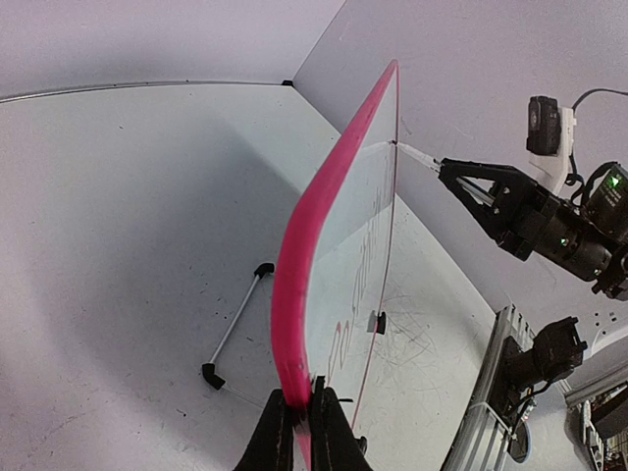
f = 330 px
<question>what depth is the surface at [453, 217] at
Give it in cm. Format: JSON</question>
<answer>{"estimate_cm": 65.5}</answer>
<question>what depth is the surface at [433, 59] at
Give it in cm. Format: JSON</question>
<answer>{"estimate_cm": 58.4}</answer>
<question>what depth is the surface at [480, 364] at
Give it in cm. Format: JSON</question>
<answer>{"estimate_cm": 48.4}</answer>
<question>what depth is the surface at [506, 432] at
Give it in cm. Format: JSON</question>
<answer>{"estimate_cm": 39.1}</answer>
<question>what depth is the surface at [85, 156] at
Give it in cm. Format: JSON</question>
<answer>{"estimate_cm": 33.9}</answer>
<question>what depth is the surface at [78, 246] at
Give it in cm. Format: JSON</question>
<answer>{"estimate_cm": 27.5}</answer>
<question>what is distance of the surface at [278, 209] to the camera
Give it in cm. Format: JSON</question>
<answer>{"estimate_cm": 46.2}</answer>
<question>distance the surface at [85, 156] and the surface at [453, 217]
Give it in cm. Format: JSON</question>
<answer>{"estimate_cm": 66.1}</answer>
